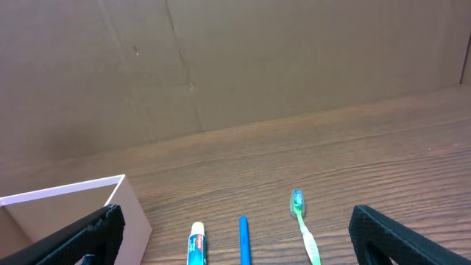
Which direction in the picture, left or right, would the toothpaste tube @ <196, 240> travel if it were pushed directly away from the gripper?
left

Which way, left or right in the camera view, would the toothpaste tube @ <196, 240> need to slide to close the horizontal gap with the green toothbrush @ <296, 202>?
right

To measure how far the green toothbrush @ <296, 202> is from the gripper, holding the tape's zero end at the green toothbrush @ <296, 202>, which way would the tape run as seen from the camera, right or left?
left

